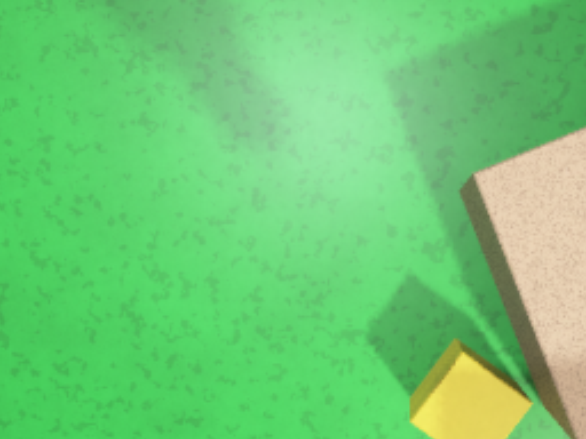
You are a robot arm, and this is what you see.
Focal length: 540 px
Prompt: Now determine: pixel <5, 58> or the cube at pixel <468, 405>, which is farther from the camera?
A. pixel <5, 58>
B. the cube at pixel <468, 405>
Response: A.

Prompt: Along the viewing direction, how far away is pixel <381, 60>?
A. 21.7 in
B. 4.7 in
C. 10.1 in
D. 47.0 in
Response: C.

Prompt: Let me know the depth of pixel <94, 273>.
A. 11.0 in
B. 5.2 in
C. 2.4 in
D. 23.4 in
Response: A.

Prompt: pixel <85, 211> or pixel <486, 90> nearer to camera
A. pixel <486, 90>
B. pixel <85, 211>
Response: A.

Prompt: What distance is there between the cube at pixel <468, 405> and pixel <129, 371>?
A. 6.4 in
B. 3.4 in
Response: A.

